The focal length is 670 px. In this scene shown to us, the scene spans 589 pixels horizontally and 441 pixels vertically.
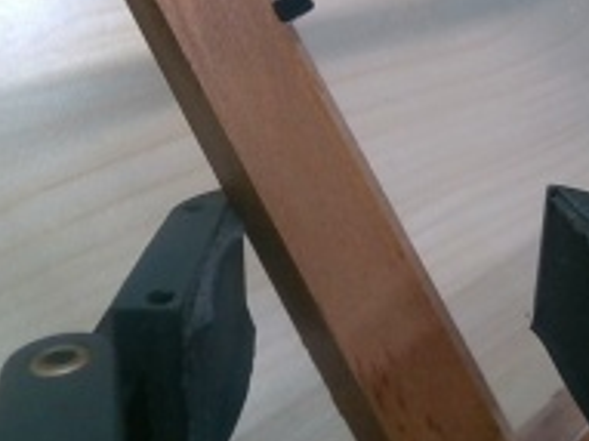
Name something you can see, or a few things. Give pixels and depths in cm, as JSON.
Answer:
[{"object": "rail", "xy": [322, 245], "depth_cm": 9.1}]

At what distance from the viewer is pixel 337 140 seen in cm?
10.0

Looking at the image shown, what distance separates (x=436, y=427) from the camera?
0.294 ft

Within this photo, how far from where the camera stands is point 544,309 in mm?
97

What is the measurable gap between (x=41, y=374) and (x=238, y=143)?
0.130 ft

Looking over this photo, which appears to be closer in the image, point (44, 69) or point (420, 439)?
point (420, 439)

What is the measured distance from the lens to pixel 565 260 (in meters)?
0.090

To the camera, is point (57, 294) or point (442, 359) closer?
point (442, 359)

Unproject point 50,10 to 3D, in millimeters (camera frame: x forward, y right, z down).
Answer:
(208, -75, -65)

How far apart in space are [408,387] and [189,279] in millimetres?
34

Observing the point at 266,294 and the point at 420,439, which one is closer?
the point at 420,439

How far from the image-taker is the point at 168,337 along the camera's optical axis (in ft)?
0.232

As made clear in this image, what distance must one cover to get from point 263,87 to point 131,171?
92 mm

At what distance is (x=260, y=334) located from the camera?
6.31 inches

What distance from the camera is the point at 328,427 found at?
0.498 ft

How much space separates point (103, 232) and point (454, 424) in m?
0.104

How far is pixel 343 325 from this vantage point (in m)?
0.088

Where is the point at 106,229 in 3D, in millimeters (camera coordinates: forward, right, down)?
(166, -46, 2)
